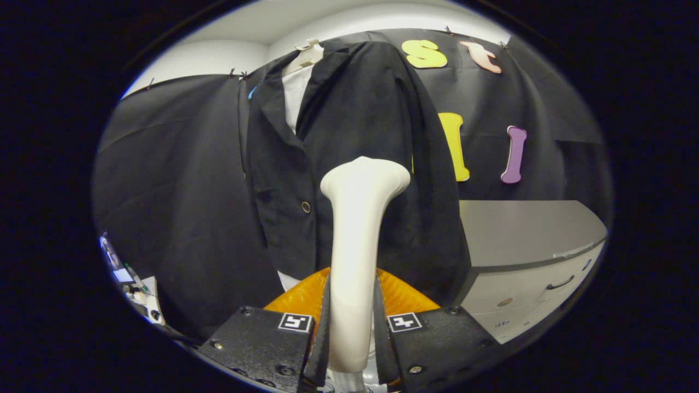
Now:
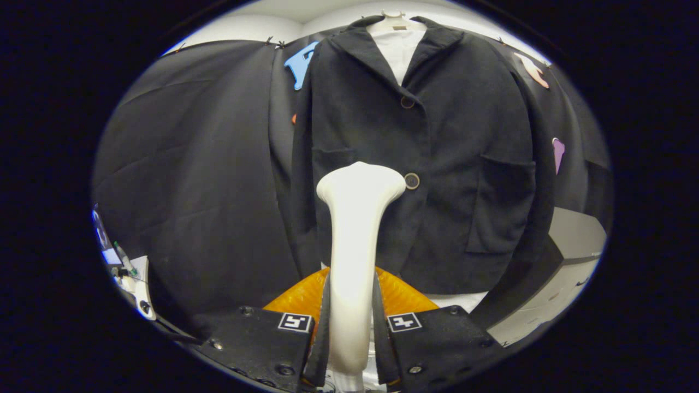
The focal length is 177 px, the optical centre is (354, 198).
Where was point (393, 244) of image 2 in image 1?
[307, 254]
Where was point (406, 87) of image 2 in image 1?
[298, 130]
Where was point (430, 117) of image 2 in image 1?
[311, 157]
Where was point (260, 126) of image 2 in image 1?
[235, 159]
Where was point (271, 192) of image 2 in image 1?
[252, 216]
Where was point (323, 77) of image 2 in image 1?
[252, 131]
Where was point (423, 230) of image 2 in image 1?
[322, 243]
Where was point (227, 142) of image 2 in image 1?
[209, 177]
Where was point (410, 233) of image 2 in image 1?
[313, 245]
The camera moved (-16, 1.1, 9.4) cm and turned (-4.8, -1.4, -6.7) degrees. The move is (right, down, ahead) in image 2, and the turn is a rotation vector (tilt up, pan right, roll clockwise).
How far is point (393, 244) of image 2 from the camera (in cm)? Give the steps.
Match in image 1: (307, 254)
Lens distortion: too large to triangulate
Estimated depth ~ 25.2 cm
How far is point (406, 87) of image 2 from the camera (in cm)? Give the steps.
Match in image 1: (298, 130)
Lens distortion: too large to triangulate
Estimated depth ~ 20.3 cm
